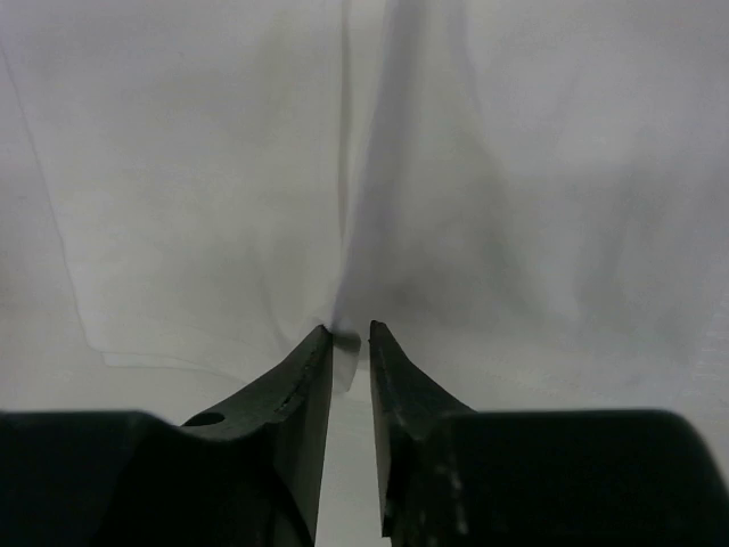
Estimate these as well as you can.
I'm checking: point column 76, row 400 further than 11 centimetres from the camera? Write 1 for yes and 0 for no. 1
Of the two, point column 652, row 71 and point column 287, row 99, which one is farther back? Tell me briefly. Point column 287, row 99 is deeper.
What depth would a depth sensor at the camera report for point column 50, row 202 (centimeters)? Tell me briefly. 18.7 centimetres.
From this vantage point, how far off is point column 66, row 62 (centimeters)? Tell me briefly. The camera is 15.4 centimetres from point column 66, row 62.
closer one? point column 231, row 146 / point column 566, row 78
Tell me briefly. Pretty sure it's point column 566, row 78.
